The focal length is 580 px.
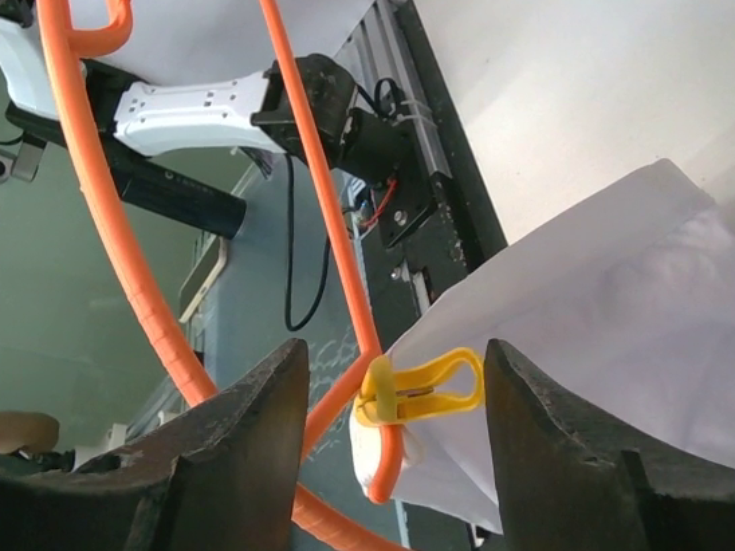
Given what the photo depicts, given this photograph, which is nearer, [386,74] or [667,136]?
[667,136]

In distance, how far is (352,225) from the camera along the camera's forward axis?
0.637 m

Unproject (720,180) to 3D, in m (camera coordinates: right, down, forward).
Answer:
(0.196, -0.053, 0.307)

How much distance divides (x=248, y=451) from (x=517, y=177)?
1.303 ft

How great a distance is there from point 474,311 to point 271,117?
36.8 cm

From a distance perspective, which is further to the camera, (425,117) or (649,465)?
(425,117)

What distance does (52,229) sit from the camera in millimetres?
1571

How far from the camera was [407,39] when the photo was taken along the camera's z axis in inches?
27.84

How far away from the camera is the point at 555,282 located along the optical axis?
0.199m

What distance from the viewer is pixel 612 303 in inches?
7.98

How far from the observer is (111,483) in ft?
0.204

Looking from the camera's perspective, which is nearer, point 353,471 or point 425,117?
point 353,471

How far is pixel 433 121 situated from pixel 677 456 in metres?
0.537

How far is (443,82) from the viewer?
59.5 cm

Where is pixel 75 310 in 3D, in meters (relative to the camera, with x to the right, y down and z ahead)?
(-0.825, 0.100, 1.687)

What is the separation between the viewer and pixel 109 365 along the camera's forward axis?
70.32 inches

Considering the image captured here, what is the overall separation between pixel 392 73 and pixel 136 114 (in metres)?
0.279

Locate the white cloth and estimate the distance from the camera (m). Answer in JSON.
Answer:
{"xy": [660, 323], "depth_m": 0.206}
